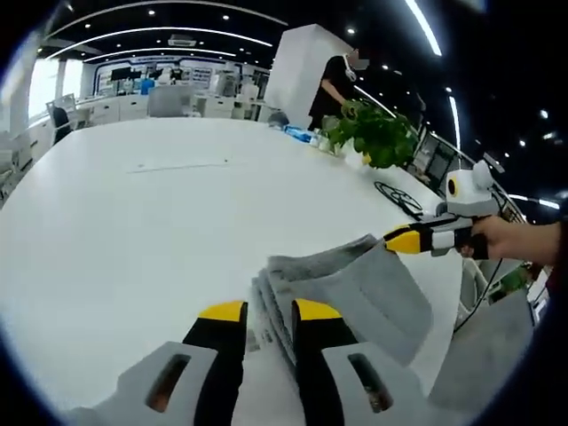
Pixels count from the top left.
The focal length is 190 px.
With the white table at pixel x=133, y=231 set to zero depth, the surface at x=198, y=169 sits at 169 millimeters.
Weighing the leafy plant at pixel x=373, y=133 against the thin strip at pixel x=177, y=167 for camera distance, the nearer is the thin strip.
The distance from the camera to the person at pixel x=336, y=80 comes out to 1259 millimeters.
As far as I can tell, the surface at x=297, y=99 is 2736 millimeters from the camera.
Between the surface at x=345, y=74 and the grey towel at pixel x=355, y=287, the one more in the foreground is the grey towel at pixel x=355, y=287.
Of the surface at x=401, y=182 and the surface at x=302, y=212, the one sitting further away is the surface at x=401, y=182.
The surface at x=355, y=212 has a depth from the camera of 397 millimeters.
